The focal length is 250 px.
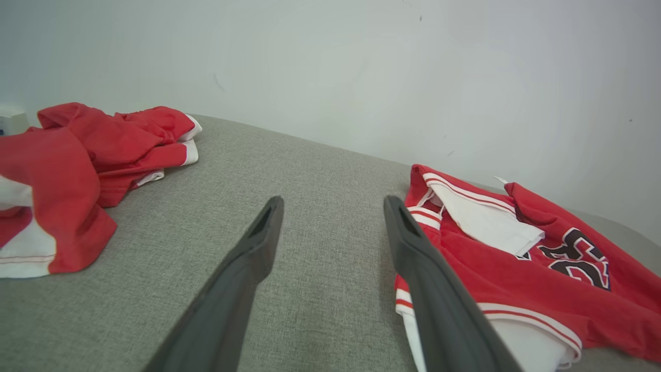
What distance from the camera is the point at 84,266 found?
158 millimetres

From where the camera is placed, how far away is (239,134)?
379mm

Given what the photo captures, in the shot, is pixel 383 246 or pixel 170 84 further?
pixel 170 84

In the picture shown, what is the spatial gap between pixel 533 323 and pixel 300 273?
0.165m

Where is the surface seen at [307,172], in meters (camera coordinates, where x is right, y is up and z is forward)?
(-0.026, 0.008, 0.312)

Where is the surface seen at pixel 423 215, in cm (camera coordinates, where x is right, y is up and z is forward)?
(7.9, -3.1, 21.1)

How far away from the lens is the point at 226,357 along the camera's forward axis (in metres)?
0.056

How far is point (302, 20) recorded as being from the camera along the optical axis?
1.587 ft

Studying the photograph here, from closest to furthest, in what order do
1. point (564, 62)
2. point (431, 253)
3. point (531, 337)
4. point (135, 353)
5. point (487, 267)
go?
1. point (431, 253)
2. point (135, 353)
3. point (531, 337)
4. point (487, 267)
5. point (564, 62)

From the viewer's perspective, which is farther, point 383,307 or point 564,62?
point 564,62

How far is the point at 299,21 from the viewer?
0.484 metres

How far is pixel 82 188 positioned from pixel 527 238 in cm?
41.2

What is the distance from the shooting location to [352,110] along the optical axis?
0.559m

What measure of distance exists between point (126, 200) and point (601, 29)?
80.4cm

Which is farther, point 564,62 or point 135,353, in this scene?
point 564,62

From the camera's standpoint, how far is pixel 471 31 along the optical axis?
47.3 cm

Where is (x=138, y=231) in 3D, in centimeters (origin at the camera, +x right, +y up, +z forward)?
(-14.7, -4.0, 19.2)

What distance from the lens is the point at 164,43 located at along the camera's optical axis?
51.6cm

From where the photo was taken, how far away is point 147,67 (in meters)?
0.540

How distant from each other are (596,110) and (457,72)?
12.92 inches

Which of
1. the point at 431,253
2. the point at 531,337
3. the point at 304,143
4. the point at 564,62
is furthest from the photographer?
the point at 564,62

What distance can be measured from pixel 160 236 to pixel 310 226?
0.390 feet

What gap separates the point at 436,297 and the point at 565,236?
1.030 ft
